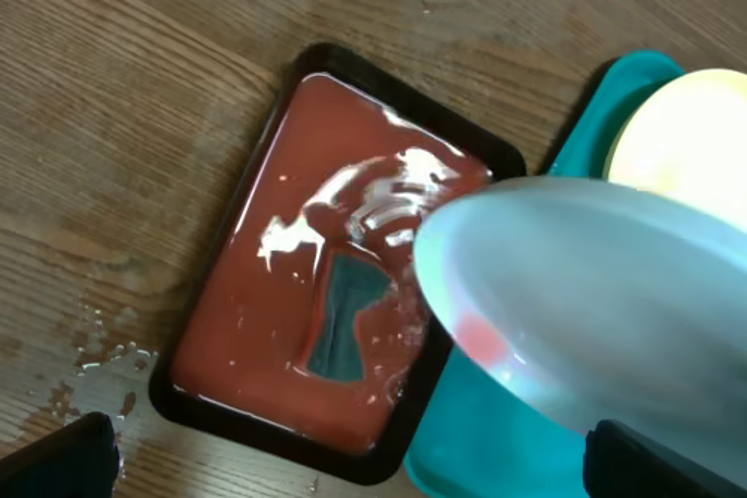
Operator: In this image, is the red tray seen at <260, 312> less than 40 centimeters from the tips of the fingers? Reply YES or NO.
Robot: YES
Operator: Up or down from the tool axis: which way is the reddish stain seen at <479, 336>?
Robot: down
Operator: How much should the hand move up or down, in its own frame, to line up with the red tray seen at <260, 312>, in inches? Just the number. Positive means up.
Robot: -4.3
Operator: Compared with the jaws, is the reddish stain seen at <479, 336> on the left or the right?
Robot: right
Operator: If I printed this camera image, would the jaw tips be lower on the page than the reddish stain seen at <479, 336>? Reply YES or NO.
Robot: YES
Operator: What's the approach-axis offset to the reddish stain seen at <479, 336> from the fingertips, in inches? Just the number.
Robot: 5.8
